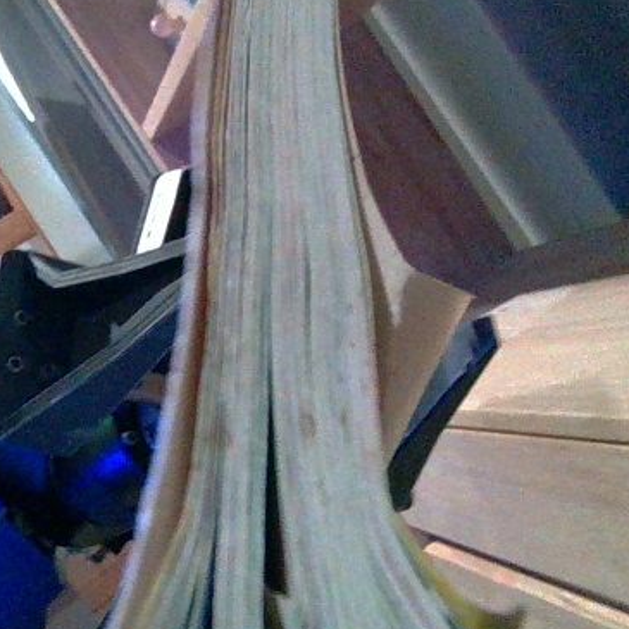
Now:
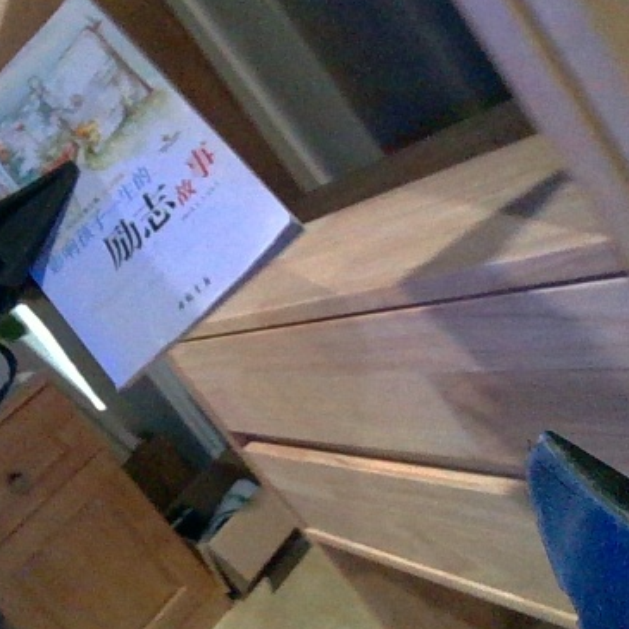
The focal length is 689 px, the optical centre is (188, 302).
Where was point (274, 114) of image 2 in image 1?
[481, 156]
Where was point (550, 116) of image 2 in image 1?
out of view
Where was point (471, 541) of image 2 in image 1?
out of view
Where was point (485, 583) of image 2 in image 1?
out of view
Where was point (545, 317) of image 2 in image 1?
out of view
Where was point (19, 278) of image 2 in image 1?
moved
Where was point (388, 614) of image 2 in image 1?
out of view
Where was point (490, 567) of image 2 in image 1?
out of view
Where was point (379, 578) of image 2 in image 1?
out of view
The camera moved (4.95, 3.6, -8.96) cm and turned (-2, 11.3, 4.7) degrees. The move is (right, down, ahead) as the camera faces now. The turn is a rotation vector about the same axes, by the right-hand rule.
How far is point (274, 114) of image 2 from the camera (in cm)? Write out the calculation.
Same point in image 1: (481, 156)
Lens distortion: small
Without the rotation = (481, 156) rotated by (2, -11.3, -4.7) degrees = (320, 123)
Disparity in x = 320 - 274 = 46 px
Pixels from centre = 320 - 188 = 132 px
Depth = (focal length * move right - pixels from centre * move ahead) / disparity = (689 * 4.95 - 132 * (-8.96)) / 46 = (3410.55 - (-1182.72)) / 46 = 4593.27 / 46 = 99.9 cm
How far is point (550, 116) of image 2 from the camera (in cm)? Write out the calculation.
Same point in image 1: out of view, so can't triangulate
Depth by eye ~ 27.4 cm
